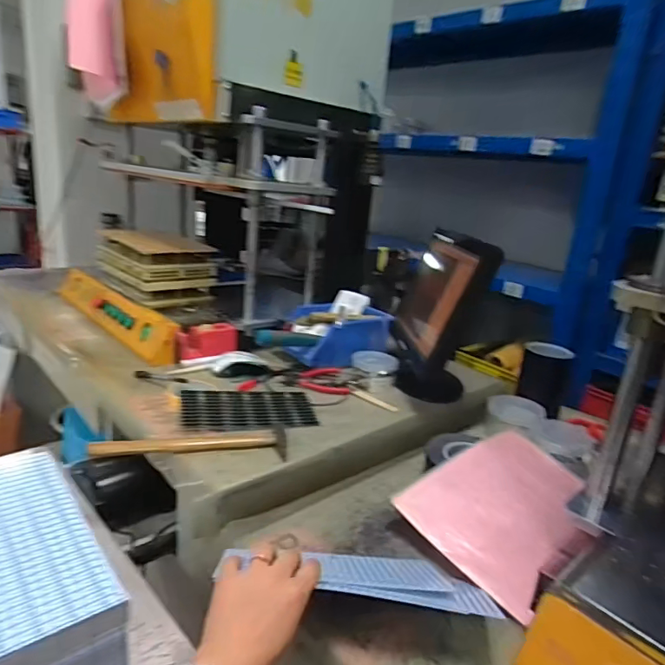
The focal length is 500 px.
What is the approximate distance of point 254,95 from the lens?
1.02 m

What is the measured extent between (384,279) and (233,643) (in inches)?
49.28

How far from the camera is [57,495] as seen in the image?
47.4 cm

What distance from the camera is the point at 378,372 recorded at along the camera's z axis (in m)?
1.06

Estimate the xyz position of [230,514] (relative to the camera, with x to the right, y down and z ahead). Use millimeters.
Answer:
(-140, 250, 684)

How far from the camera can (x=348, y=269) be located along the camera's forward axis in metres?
1.31

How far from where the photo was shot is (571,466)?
2.560ft

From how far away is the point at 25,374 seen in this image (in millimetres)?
1688

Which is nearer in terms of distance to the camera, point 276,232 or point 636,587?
point 636,587

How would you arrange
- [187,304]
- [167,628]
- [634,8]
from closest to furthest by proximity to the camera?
[167,628] < [187,304] < [634,8]

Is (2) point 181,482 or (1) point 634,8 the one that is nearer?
(2) point 181,482

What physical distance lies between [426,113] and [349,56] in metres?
1.13

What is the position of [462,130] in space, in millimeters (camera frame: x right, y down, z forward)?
(546, -848, 2087)

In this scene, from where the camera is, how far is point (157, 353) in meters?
1.07

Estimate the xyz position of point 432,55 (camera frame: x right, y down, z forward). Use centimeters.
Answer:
(40.1, -111.0, 198.8)

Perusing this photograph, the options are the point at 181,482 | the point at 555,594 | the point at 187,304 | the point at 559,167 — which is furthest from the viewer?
the point at 559,167

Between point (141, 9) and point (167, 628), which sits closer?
point (167, 628)

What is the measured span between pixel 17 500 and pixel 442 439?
1.818ft

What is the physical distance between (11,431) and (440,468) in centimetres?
154.9

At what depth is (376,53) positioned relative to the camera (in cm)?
114.1

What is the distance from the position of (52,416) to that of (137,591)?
131.8 cm

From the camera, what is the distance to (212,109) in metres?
1.03

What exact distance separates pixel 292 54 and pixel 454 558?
0.99 m
